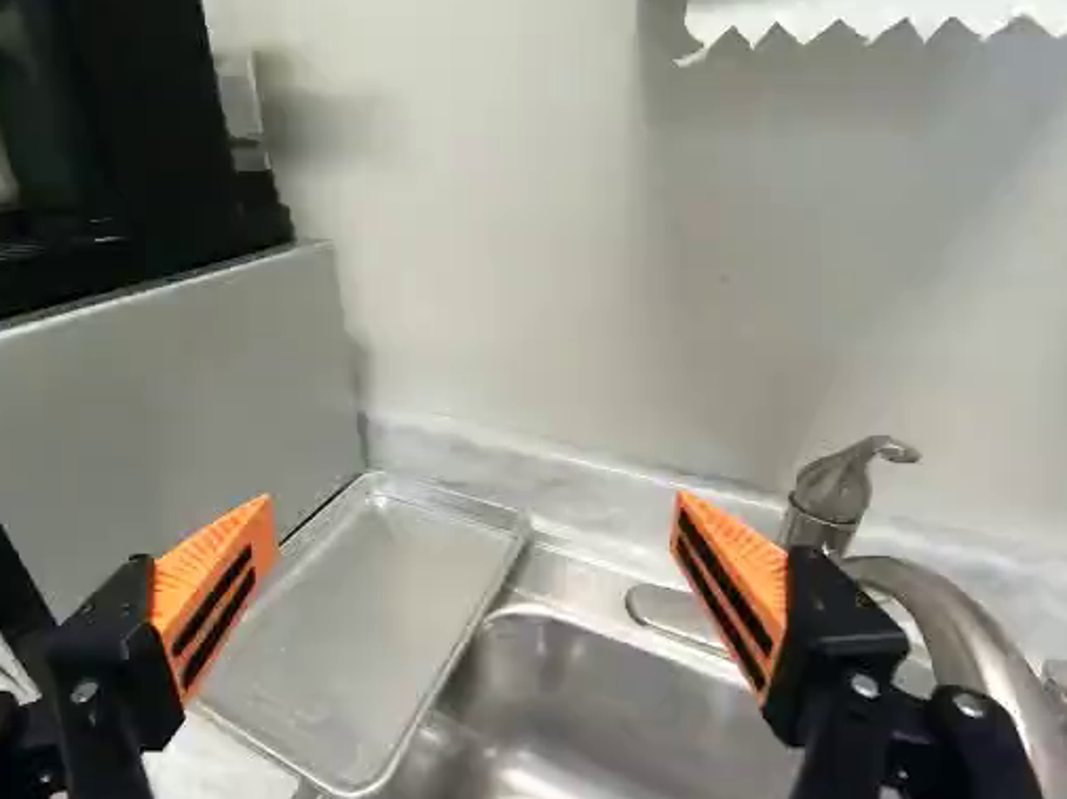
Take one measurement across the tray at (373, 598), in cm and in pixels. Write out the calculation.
Real size ≈ 32.1 cm
Edges: (279, 759), (437, 490)
Size in the image = sqrt((437 - 279)^2 + (759 - 490)^2) = 312 px
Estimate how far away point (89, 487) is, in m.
0.353
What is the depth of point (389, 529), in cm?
61.1
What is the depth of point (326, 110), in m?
0.547
